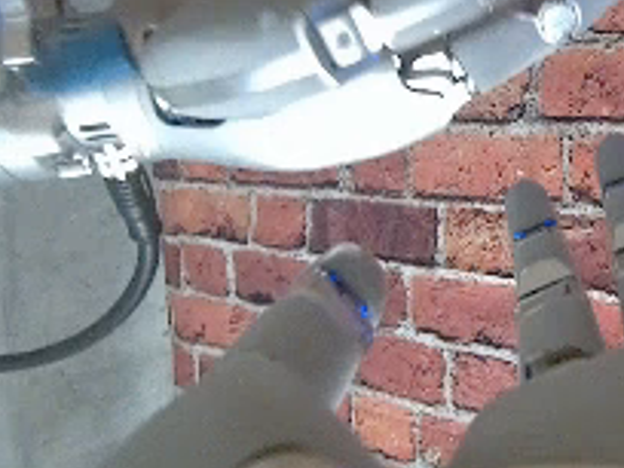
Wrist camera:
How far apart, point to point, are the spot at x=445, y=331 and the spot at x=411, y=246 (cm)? Roughly 8.7 cm.
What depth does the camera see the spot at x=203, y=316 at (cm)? Roughly 101.1 cm.
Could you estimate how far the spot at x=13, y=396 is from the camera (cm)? Roughly 104.4 cm.
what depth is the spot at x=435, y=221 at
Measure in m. Roughly 0.676 m.
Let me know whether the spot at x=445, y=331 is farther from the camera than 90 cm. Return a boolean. False
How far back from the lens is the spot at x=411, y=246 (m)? Roughly 0.706 m.
